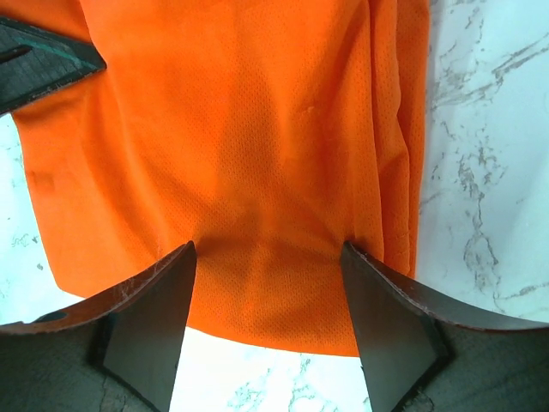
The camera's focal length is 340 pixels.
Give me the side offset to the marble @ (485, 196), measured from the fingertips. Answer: 8.2 cm to the right to line up with the marble @ (485, 196).
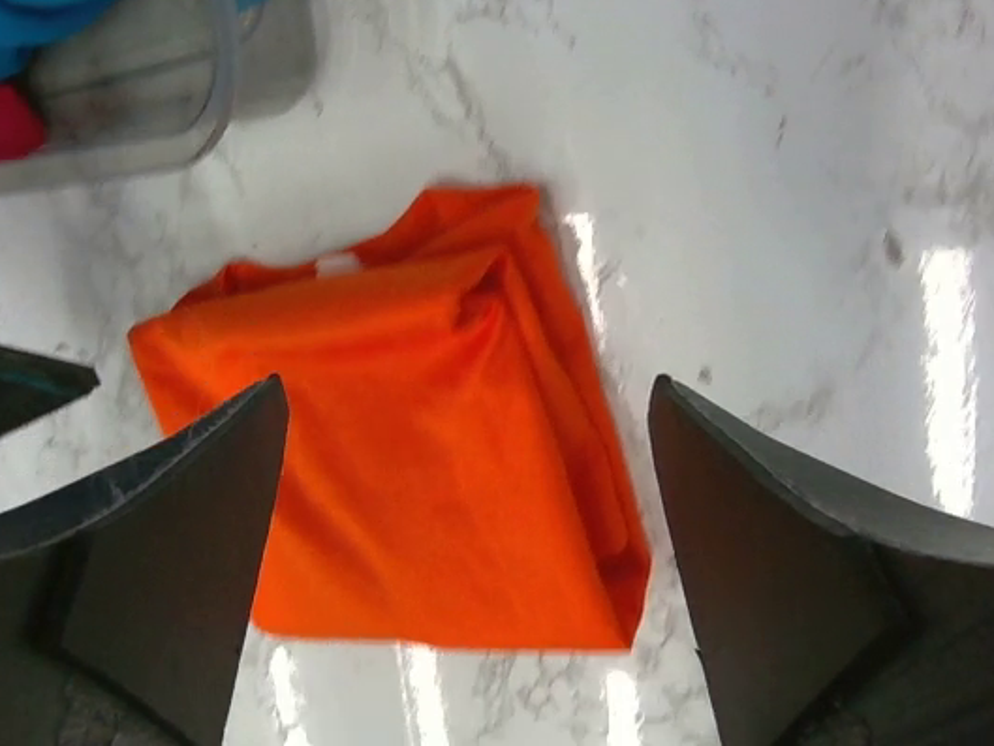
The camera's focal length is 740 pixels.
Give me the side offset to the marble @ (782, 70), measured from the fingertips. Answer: 10.9 cm to the right to line up with the marble @ (782, 70).
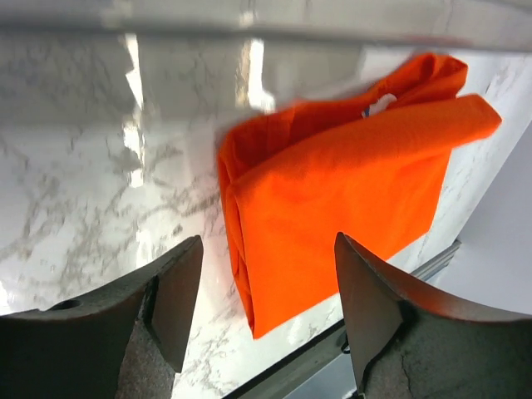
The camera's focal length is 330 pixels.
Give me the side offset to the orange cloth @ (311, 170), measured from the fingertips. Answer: 2.4 cm to the right to line up with the orange cloth @ (311, 170).
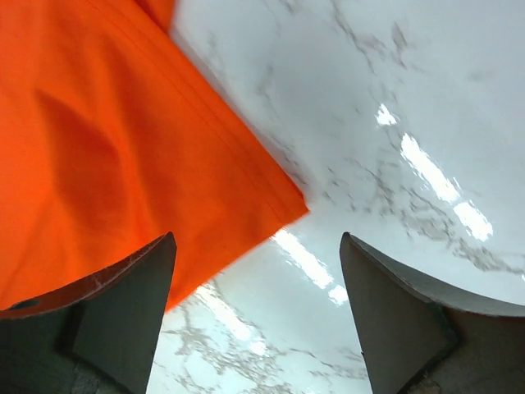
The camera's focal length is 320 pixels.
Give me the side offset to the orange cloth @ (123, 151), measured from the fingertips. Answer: 8.2 cm to the left to line up with the orange cloth @ (123, 151).
